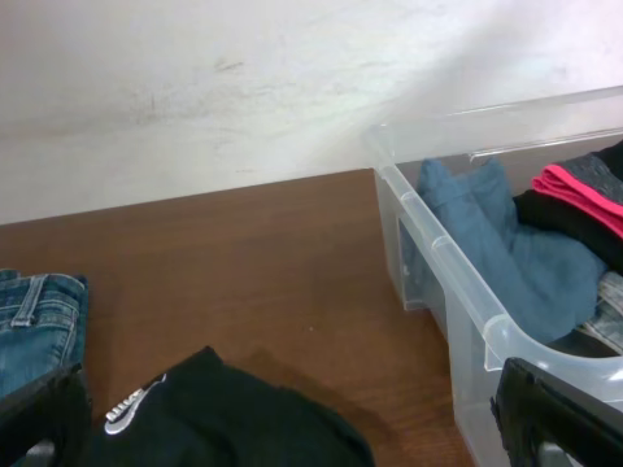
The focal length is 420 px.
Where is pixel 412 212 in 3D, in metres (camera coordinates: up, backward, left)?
(0.012, -0.229, -0.054)

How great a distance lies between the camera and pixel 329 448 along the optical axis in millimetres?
222

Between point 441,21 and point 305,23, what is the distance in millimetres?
177

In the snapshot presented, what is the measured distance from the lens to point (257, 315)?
14.79 inches

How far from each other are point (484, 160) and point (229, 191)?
37.3 cm

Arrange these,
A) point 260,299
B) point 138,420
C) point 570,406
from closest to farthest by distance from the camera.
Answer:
point 570,406 < point 138,420 < point 260,299

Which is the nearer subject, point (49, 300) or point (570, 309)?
point (570, 309)

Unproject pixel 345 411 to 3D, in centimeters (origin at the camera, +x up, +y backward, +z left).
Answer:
(-11.9, -28.0, -2.3)

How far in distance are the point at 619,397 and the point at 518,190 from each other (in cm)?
27.9

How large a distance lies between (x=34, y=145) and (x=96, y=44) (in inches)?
6.84

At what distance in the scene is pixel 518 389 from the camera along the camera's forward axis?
0.09 m

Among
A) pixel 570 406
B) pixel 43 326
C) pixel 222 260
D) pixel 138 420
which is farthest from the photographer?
pixel 222 260

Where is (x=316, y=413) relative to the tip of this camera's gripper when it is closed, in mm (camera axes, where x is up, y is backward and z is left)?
(-69, -147, -7)

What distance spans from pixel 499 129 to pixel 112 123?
19.27 inches

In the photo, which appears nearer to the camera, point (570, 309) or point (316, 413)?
point (316, 413)

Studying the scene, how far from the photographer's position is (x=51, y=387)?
0.08m

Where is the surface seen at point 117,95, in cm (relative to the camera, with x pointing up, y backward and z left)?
(18.7, -55.8, 26.2)

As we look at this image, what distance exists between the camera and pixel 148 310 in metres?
0.40

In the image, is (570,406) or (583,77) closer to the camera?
(570,406)

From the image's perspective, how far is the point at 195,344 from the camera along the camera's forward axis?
35.3 cm

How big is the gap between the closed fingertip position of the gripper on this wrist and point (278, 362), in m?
0.24

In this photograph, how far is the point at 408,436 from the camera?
261 millimetres

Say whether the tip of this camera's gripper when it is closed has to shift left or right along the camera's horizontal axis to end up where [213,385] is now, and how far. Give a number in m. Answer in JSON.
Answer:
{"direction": "left", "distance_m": 0.056}

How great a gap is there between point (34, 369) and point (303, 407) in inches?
7.95

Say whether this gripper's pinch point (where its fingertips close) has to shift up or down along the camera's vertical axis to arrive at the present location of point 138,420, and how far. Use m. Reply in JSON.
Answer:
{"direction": "down", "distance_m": 0.069}

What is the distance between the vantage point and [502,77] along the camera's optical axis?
591 mm

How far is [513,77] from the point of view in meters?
0.59
